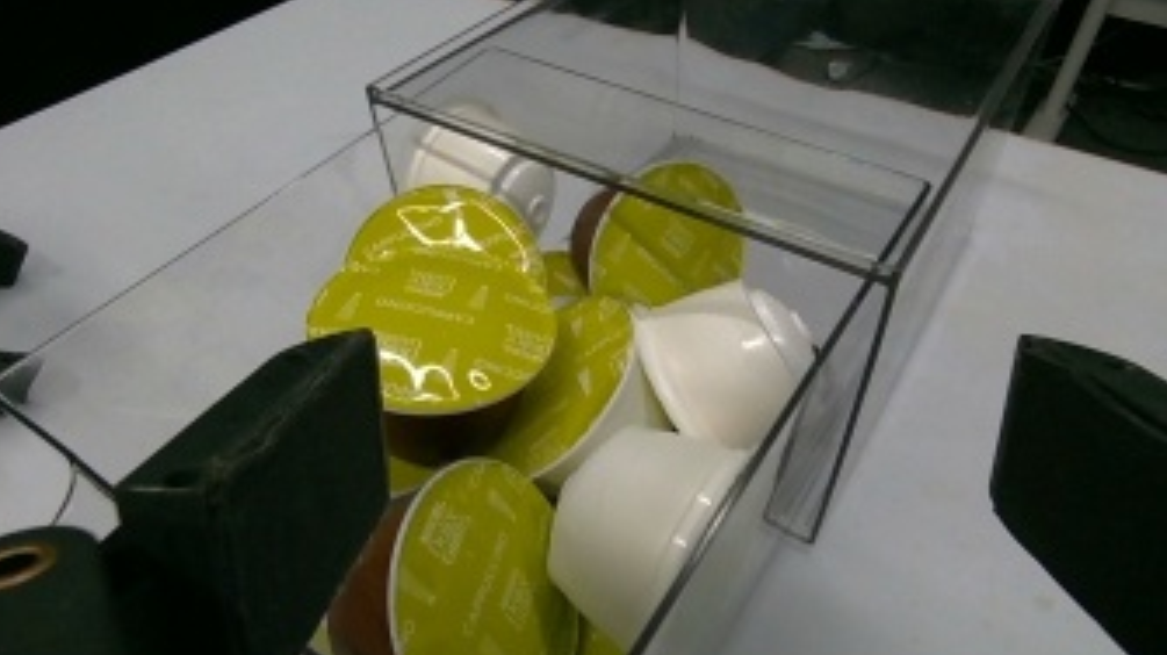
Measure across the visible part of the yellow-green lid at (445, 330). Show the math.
Actual span ≈ 5.3 cm
Endpoints: (308, 330), (555, 330)
Apparent span = 555 - 308 = 247 px
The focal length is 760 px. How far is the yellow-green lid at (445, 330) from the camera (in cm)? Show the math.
Distance from the camera = focal length * actual span / apparent span = 760 * 5.3 / 247 = 16.3 cm
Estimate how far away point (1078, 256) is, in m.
0.333
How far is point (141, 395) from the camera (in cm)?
18.0
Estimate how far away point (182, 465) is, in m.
0.064
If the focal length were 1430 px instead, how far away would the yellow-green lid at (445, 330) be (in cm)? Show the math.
Distance from the camera = focal length * actual span / apparent span = 1430 * 5.3 / 247 = 30.7 cm
